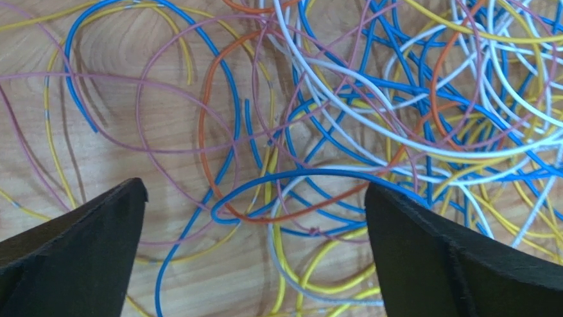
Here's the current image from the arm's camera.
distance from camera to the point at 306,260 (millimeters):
200
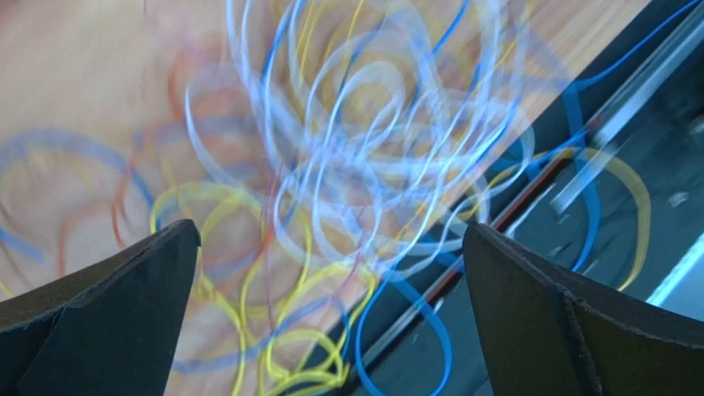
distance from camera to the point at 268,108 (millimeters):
261
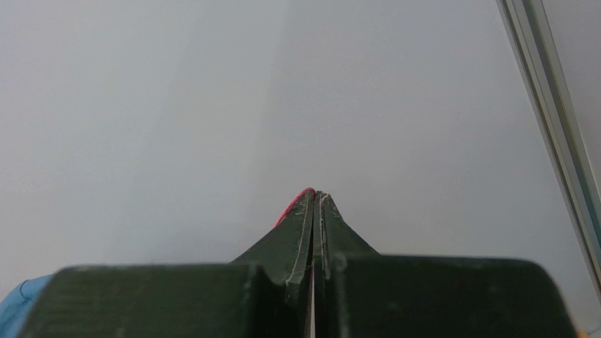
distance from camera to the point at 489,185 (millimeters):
480
